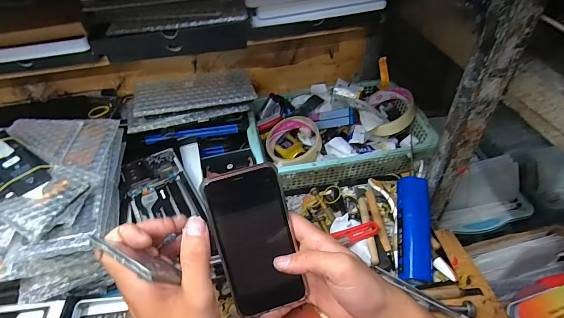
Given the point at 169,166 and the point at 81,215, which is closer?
the point at 81,215

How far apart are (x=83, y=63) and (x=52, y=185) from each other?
6.91 inches

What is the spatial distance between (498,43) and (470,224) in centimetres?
37.4

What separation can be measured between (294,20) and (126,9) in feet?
0.672

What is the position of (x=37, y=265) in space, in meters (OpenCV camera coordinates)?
(-0.256, 0.111, 0.331)

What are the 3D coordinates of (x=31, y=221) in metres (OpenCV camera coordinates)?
(-0.236, 0.059, 0.302)

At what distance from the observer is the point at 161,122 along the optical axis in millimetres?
461

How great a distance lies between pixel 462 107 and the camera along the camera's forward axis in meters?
0.344

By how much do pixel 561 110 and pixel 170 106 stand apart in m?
0.424

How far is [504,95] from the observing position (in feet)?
1.071

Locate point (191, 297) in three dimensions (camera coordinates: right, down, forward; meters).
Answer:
(-0.066, 0.100, 0.228)

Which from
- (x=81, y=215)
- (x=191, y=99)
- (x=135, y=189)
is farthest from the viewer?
(x=191, y=99)

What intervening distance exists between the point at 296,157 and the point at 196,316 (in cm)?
30.9

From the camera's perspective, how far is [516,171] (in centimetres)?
58.3

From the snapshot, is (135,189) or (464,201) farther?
(464,201)

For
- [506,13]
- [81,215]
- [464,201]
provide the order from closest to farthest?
[506,13] < [81,215] < [464,201]

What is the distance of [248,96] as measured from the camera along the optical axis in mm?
480

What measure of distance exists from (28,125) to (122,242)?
0.891 feet

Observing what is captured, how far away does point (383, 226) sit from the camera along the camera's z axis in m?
0.441

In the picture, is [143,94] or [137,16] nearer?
[137,16]

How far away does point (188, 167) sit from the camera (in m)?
0.463

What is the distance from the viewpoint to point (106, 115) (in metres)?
0.467

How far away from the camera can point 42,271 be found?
0.328 meters
